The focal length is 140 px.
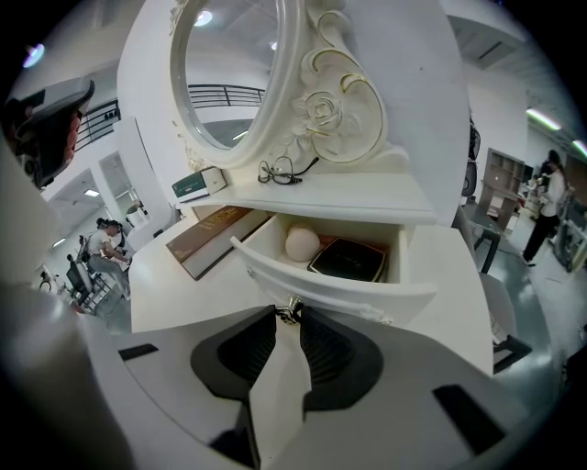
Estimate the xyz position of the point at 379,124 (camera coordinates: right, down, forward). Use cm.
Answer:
(12.7, -16.4, 14.5)

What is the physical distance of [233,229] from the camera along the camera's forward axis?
28.3 cm

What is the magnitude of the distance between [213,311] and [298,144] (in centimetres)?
31.7

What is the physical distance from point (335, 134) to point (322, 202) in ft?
0.49

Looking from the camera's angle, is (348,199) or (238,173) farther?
(238,173)

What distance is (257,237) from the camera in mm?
179

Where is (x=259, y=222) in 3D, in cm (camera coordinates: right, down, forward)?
(-7.8, -3.9, 33.5)

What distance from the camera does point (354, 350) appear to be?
0.162 ft

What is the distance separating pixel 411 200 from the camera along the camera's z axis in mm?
98

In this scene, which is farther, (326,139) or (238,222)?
(238,222)

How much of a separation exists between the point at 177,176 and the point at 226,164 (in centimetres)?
58.2

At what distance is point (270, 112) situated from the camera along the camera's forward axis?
207 mm

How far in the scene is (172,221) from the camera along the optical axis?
3.443 feet

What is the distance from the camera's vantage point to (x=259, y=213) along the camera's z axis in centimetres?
32.3

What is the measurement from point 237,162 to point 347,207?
0.34 m

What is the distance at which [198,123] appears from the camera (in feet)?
1.16

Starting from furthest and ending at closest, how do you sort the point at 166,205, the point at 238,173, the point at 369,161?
the point at 166,205 → the point at 238,173 → the point at 369,161

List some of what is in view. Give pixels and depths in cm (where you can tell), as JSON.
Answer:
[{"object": "drawer", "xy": [335, 286]}, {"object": "pale ball", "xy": [303, 244], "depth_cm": 18.9}]
